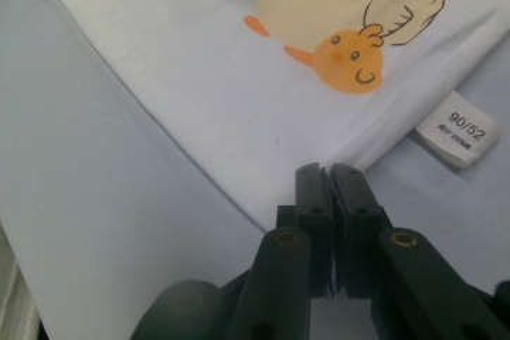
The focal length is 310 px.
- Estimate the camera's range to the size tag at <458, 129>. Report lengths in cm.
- 11.3 centimeters or so.
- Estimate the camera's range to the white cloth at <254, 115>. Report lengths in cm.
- 13.1 centimeters or so.
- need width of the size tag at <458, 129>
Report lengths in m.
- Around 0.023 meters across.
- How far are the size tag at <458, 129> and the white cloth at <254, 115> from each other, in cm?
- Just about 8.0 centimeters.
